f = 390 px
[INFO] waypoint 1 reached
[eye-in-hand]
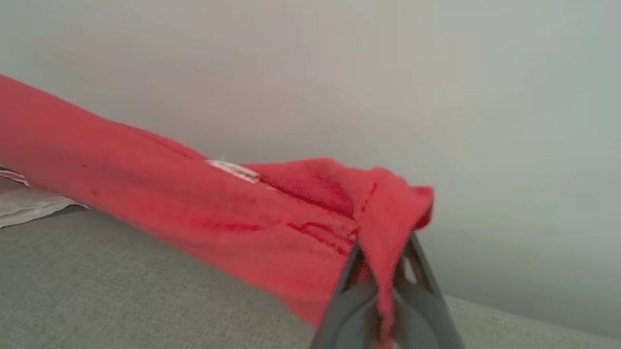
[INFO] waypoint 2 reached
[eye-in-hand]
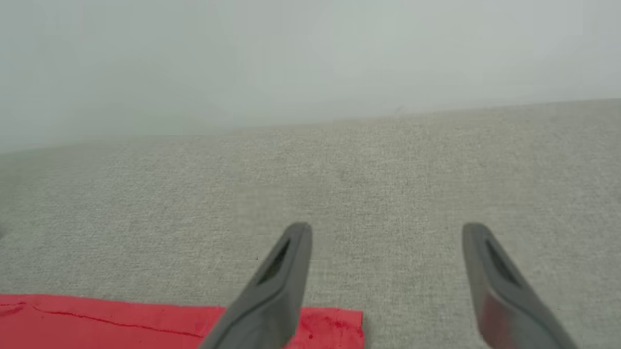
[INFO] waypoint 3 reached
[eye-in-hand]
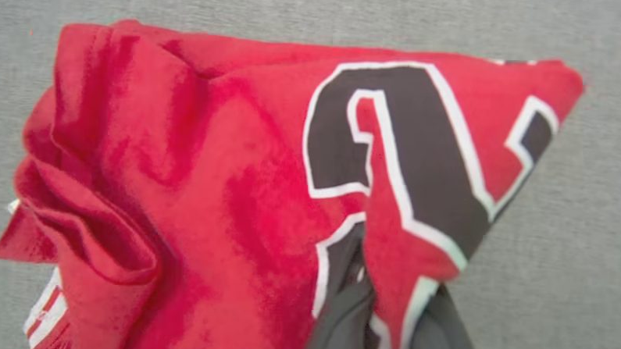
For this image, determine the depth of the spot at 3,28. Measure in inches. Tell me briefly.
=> Approximately 9.7 in.
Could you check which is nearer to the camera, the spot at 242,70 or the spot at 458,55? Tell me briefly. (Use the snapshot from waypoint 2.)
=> The nearer one is the spot at 458,55.
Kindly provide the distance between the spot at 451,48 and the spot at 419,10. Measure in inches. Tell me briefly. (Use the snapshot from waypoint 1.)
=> That's roughly 1.3 in.
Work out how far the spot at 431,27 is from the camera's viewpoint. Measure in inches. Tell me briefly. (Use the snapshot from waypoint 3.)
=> It's roughly 8.2 in from the lens.
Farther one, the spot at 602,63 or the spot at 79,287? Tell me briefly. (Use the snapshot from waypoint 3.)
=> the spot at 602,63
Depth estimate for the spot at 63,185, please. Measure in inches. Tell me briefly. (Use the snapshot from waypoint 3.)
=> Looks like 7.2 in.
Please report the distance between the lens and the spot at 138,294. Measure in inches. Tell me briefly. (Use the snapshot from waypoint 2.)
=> About 9.3 in from the camera.
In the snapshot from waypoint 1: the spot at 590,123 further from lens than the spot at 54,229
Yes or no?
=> no
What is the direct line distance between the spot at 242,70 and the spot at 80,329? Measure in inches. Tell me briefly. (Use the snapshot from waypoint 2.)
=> Roughly 15.3 in in a straight line.
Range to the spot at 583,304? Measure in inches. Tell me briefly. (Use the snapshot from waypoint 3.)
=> Looks like 6.7 in.
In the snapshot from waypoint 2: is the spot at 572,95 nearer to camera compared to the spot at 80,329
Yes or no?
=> no
